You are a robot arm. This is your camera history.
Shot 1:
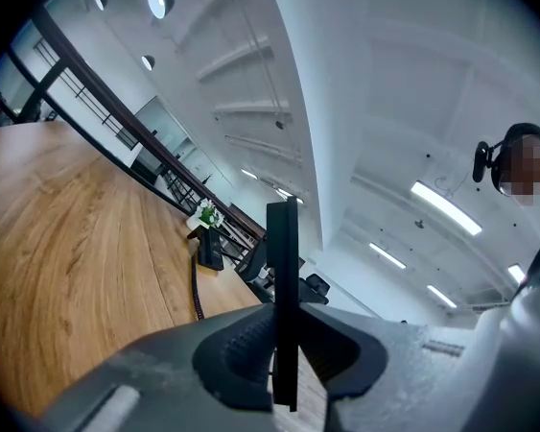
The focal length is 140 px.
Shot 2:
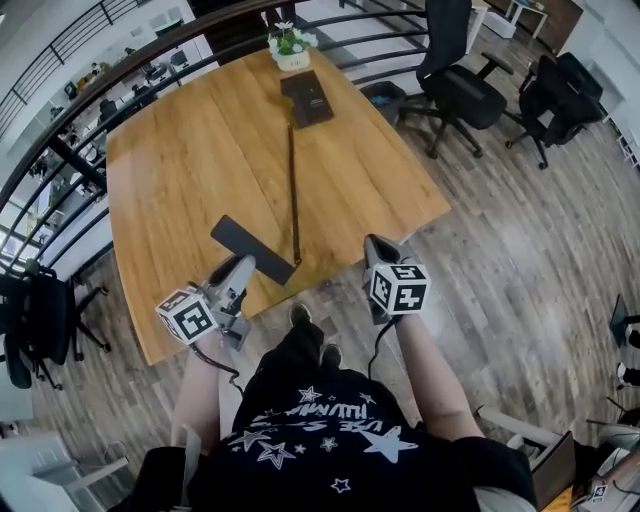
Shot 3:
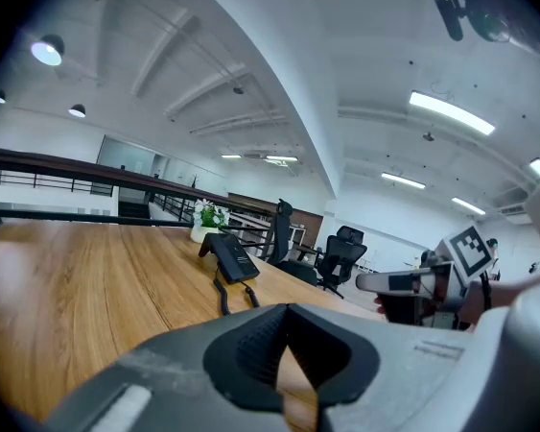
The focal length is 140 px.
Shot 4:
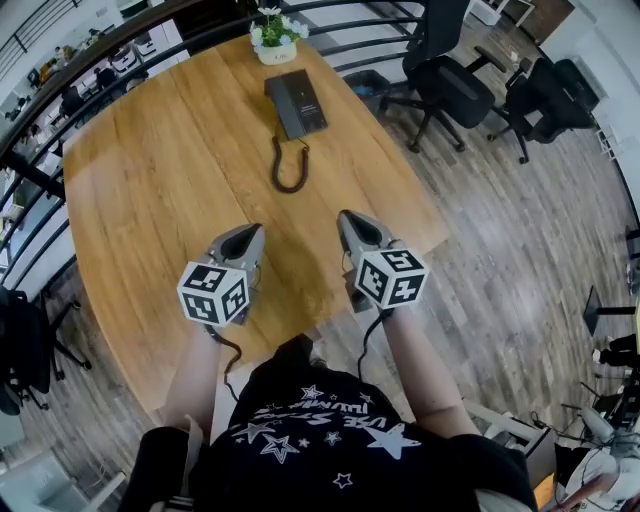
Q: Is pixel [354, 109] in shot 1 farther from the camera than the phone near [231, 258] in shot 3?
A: yes
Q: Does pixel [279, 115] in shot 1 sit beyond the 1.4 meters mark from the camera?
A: yes
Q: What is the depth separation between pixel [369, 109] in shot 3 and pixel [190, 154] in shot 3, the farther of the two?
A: 3.83 meters
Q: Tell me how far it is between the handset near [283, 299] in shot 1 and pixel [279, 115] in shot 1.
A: 4.10 meters
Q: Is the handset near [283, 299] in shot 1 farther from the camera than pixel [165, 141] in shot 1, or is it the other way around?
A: pixel [165, 141] in shot 1
